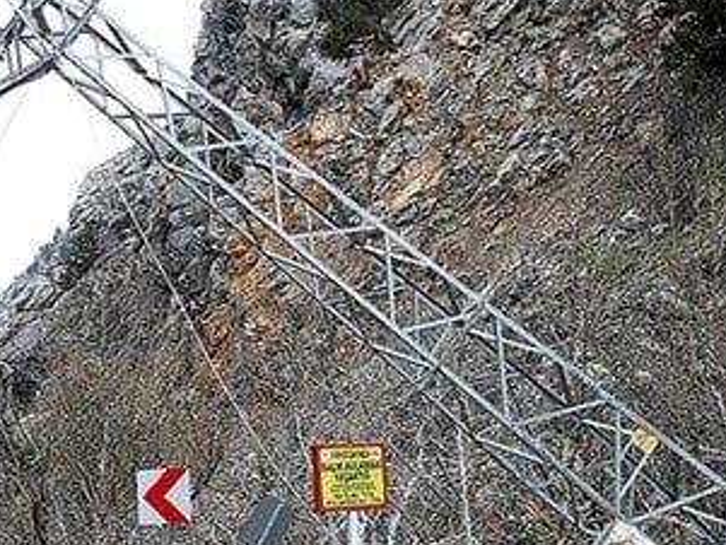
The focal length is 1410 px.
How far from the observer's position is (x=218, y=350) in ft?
108

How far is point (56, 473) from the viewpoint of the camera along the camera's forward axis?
72.0 feet

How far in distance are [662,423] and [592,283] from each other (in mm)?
3199

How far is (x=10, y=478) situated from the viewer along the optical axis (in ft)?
70.3

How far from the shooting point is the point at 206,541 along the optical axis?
70.4ft

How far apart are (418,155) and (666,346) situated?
18333 millimetres

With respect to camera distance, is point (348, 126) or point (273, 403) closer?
point (273, 403)

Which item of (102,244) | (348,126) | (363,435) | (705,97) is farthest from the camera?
(102,244)

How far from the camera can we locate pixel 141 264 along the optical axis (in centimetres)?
3684

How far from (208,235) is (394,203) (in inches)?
252

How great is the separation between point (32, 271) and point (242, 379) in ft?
155

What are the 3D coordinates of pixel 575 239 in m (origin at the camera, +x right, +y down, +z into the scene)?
(3.70, -0.56, 24.70)

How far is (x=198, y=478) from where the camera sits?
2275cm

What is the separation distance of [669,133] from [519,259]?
4989mm

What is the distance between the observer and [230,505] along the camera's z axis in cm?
2197

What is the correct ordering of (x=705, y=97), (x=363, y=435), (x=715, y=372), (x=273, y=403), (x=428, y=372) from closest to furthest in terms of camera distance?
1. (x=428, y=372)
2. (x=715, y=372)
3. (x=363, y=435)
4. (x=273, y=403)
5. (x=705, y=97)

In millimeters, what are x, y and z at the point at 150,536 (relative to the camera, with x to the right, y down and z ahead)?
(-3356, 4173, 21956)

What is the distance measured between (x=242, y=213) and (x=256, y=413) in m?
11.0

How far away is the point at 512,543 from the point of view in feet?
65.2

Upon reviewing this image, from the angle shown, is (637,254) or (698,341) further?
(637,254)

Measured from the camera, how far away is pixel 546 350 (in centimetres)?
1301

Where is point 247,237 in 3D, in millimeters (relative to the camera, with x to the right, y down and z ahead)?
(-1137, -339, 13799)
